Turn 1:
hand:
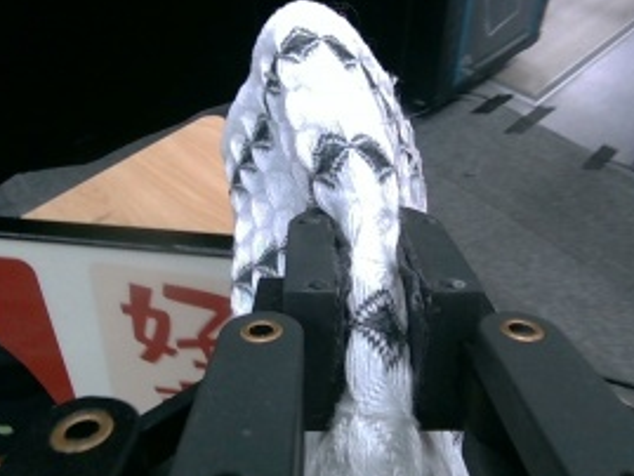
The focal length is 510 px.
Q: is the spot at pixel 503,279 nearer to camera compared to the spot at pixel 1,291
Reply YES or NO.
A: NO
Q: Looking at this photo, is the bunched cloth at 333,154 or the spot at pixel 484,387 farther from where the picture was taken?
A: the bunched cloth at 333,154
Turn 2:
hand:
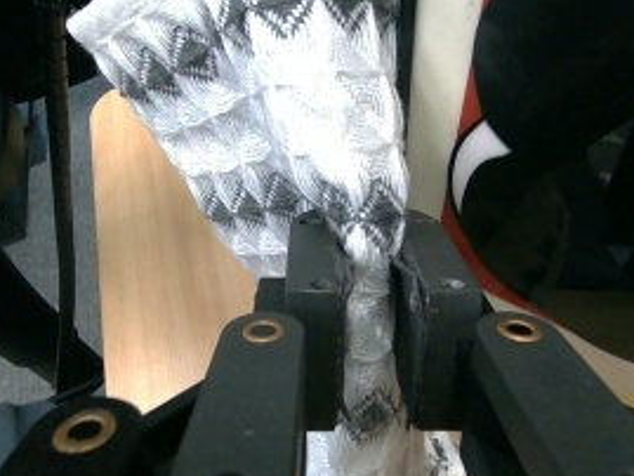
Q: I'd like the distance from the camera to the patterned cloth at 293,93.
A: 8.4 cm
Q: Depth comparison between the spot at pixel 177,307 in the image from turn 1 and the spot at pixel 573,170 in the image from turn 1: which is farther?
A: the spot at pixel 573,170 in the image from turn 1
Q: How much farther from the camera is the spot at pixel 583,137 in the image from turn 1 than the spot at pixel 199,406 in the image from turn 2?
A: 152.8 cm
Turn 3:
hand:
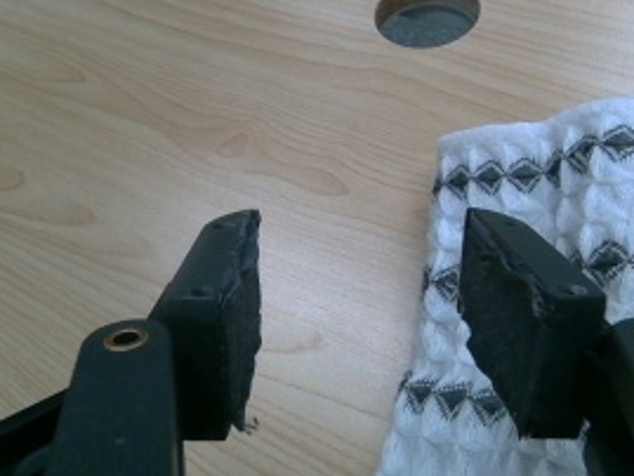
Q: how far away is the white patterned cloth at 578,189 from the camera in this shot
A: 13.4 cm
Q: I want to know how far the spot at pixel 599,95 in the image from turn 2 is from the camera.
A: 7.7 cm
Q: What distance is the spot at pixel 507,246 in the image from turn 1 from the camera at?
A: 133.1 cm
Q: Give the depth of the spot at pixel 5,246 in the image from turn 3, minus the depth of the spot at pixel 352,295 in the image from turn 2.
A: 13.6 cm
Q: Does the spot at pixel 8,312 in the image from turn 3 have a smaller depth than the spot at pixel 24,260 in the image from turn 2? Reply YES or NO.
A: YES
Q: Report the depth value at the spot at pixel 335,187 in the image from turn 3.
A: 20.5 cm
